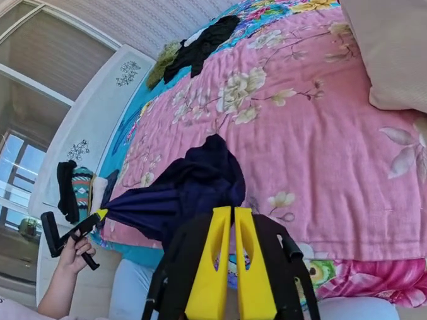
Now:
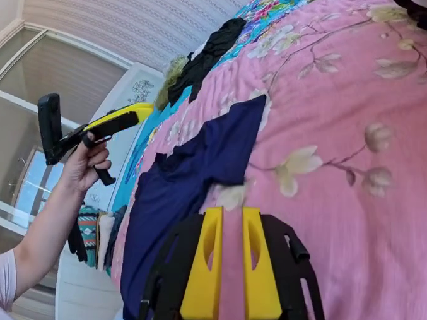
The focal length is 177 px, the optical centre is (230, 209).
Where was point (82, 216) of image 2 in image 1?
[77, 176]
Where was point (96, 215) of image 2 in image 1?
[91, 176]
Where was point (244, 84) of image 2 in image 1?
[246, 64]
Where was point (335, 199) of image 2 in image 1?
[302, 104]
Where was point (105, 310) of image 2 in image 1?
[87, 286]
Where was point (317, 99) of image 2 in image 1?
[293, 71]
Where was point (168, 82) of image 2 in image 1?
[160, 64]
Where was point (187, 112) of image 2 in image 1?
[191, 83]
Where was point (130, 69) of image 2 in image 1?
[118, 51]
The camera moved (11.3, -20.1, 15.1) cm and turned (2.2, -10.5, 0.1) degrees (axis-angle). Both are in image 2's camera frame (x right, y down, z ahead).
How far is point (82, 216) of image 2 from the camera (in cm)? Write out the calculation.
In image 1: (77, 176)
Lens distortion: too large to triangulate
Depth ≈ 80.6 cm
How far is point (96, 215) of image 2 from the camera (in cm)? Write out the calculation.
In image 1: (91, 176)
Lens distortion: too large to triangulate
Depth ≈ 87.3 cm
